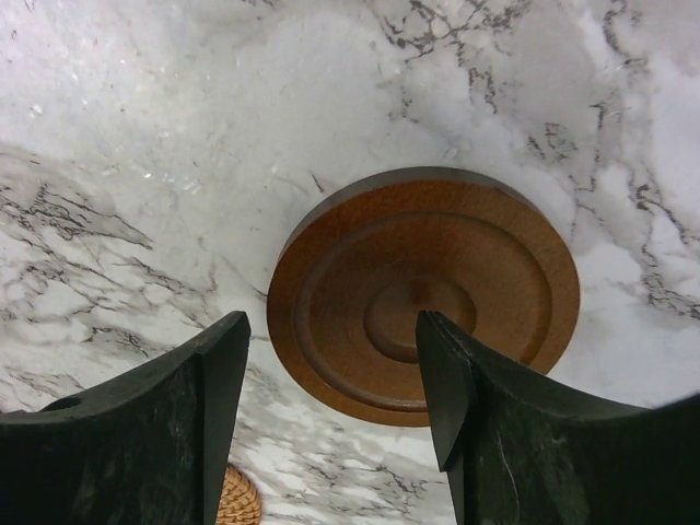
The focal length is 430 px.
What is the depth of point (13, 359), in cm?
18.2
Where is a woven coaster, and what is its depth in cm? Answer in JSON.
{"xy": [238, 508], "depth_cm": 22.5}
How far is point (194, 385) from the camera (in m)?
0.095
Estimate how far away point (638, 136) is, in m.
0.129
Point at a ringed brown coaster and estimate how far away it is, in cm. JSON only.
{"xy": [409, 241], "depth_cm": 13.9}
